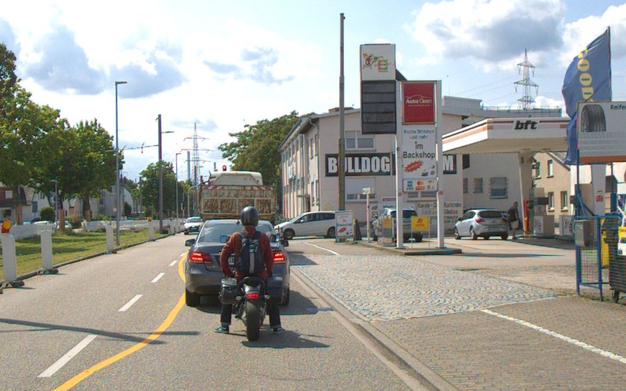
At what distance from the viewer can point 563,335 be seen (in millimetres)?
10309

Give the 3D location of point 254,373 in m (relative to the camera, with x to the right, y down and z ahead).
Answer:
(-0.60, 1.71, 8.66)

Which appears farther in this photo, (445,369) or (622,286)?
(622,286)

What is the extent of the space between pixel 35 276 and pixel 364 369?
17.2 m

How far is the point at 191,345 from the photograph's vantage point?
34.2 feet

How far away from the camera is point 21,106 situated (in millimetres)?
63793

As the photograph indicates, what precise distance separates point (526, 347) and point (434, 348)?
102cm

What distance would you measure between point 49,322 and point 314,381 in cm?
635

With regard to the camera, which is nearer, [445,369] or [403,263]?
[445,369]

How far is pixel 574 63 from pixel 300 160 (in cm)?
4662

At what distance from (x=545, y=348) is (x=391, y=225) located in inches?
1001

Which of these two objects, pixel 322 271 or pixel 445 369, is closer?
pixel 445 369

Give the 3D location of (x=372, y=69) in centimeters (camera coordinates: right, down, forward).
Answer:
(223, -447, 3229)

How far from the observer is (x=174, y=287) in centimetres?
1874

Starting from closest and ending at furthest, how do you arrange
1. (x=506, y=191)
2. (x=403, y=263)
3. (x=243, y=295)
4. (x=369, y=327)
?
(x=243, y=295), (x=369, y=327), (x=403, y=263), (x=506, y=191)

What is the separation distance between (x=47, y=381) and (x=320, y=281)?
1257 centimetres

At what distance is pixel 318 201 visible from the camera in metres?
59.4

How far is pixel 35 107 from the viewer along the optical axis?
62.9 m

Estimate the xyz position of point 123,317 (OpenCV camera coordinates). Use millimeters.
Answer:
(-2965, 1825, 13331)

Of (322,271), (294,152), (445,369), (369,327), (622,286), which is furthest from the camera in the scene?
(294,152)

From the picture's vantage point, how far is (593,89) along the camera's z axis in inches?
938

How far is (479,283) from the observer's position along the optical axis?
58.7 ft

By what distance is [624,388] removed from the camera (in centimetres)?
736
